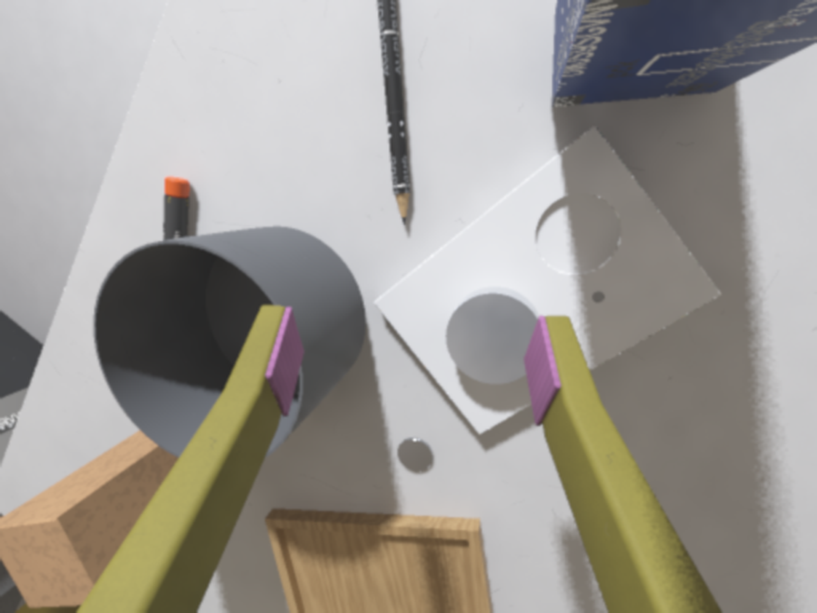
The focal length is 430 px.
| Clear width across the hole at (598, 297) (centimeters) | 0.5 centimeters |
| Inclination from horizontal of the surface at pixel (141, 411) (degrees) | 90 degrees |
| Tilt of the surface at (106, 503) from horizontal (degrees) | 90 degrees |
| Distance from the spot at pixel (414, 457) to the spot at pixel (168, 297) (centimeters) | 16.6 centimeters |
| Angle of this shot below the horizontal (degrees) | 69 degrees |
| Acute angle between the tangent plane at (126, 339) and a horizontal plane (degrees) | 90 degrees |
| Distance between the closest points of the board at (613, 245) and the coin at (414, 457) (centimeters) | 3.5 centimeters |
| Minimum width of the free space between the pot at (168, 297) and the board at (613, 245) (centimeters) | 1.0 centimeters |
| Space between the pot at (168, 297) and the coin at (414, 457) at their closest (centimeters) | 5.3 centimeters |
